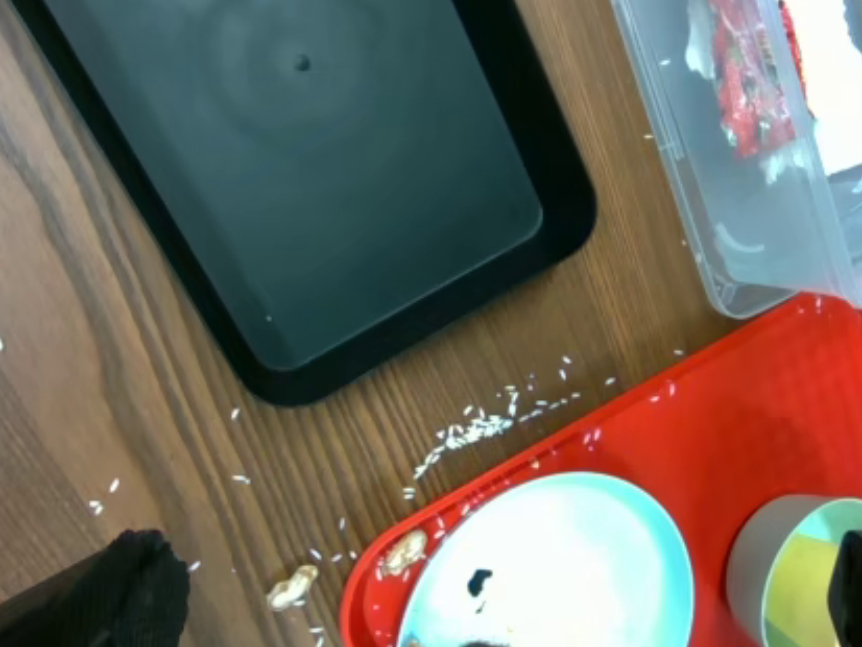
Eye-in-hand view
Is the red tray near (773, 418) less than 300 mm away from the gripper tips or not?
no
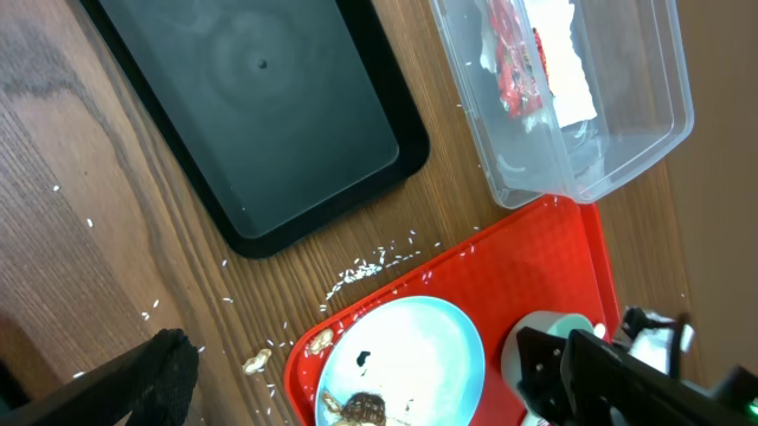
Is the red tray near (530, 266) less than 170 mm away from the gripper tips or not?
no
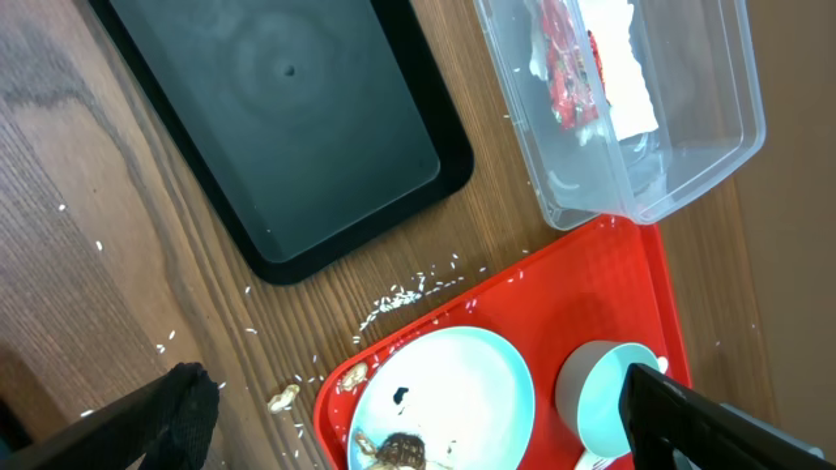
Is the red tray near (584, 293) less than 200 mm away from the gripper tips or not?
no
